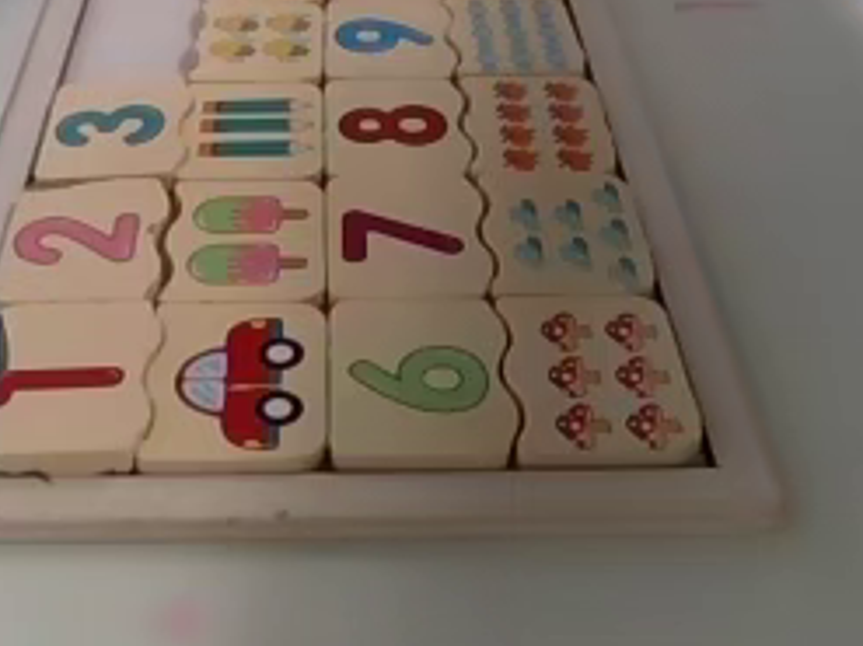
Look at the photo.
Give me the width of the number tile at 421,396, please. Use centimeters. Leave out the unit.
2.7
